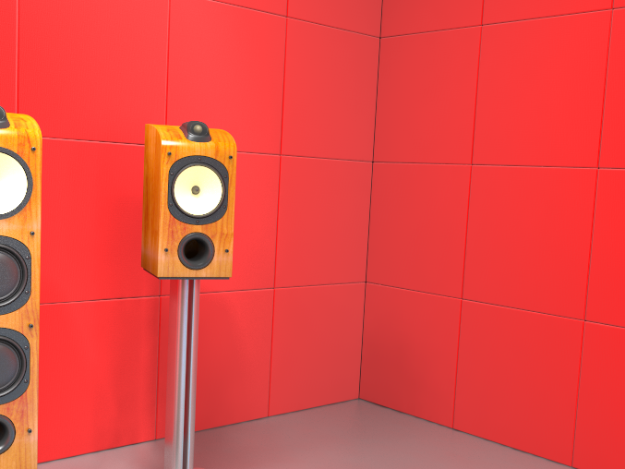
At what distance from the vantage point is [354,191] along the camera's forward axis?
3.34 m

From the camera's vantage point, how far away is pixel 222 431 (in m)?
2.92

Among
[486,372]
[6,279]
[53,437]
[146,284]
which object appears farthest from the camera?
[486,372]

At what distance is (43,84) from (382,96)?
1.42 m

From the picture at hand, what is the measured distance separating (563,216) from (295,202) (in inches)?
38.6

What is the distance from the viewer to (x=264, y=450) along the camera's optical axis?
2.73m

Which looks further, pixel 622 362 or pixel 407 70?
pixel 407 70

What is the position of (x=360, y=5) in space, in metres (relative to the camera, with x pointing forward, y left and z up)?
(3.27, -0.19, 0.90)

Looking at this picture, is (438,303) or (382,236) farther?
(382,236)

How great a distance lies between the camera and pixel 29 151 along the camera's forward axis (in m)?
1.85

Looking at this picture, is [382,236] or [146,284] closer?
[146,284]

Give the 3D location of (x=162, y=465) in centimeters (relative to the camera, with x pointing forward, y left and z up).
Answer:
(254, 47, -73)

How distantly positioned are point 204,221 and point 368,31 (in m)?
1.47

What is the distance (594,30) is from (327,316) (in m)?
1.44

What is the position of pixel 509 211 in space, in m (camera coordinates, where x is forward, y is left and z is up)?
(2.91, -0.70, 0.08)

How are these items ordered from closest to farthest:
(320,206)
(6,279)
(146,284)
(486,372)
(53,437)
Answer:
(6,279) → (53,437) → (146,284) → (486,372) → (320,206)

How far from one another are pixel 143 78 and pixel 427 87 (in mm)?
1121

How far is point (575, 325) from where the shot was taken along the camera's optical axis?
2.72 meters

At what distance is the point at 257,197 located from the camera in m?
3.00

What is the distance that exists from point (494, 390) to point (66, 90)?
1.78 meters

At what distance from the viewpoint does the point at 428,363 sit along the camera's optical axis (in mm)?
3177

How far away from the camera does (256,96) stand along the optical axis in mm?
2954

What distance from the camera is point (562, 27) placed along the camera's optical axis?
2754mm
